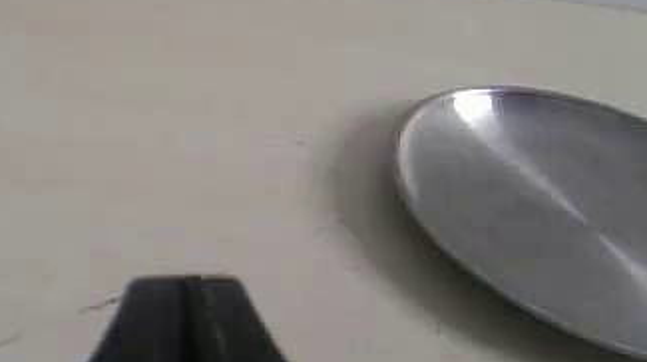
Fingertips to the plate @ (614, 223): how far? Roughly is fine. about 42 centimetres
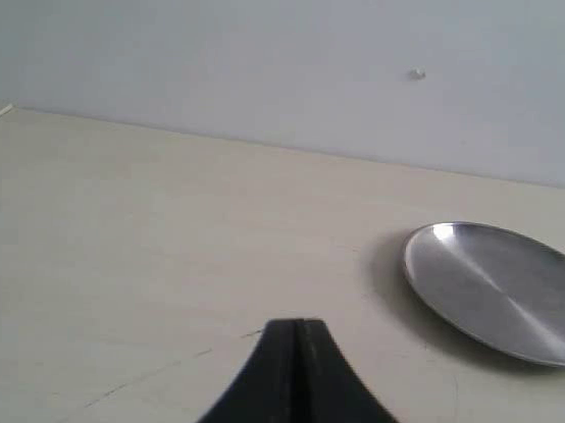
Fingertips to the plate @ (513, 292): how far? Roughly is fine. about 42 centimetres
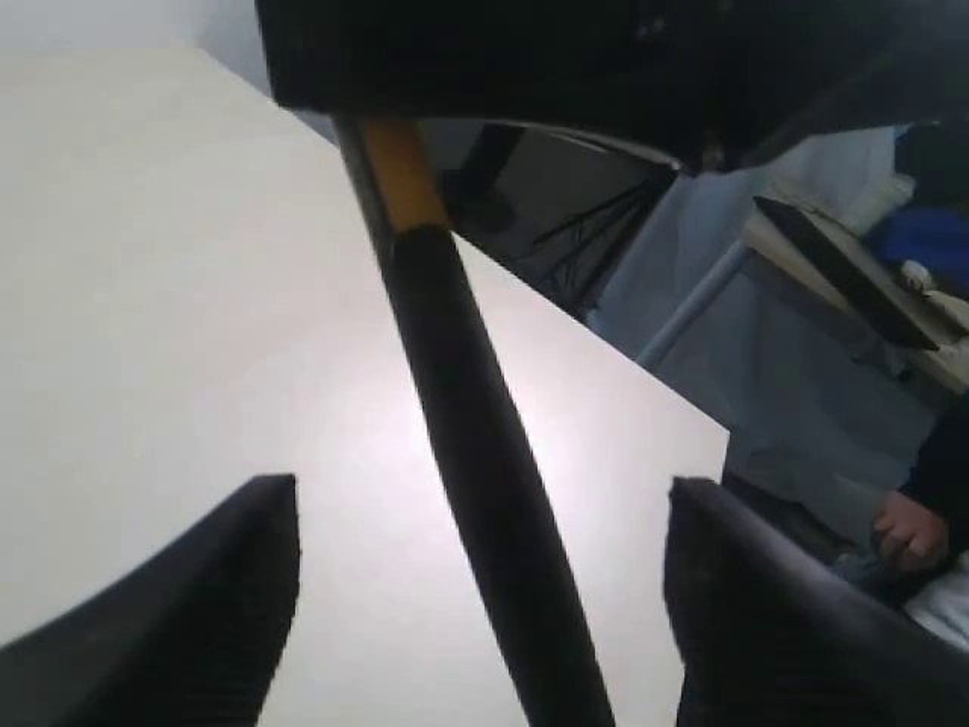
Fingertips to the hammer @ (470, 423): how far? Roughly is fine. about 3 centimetres
